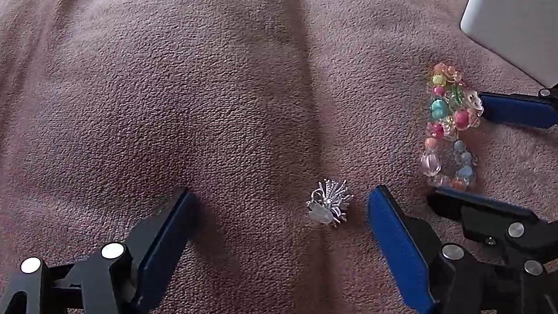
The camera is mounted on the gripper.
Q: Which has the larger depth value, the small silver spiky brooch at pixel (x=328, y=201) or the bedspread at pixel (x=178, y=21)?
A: The bedspread is further away.
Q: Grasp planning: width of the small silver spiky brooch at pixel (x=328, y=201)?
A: roughly 16 millimetres
